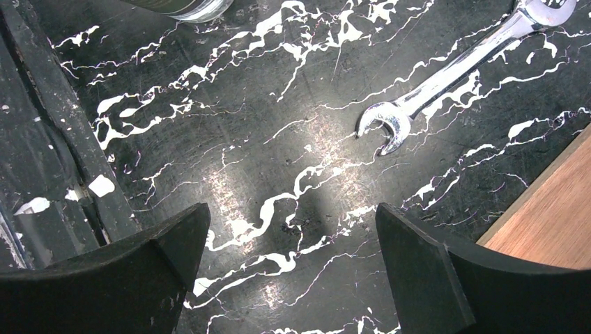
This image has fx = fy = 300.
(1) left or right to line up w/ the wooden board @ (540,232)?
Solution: right
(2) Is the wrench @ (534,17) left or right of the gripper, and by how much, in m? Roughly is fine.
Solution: right by 0.22 m
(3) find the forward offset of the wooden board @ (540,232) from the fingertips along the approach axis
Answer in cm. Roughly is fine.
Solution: 4 cm
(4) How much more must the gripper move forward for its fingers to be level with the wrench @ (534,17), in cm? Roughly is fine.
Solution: 19 cm
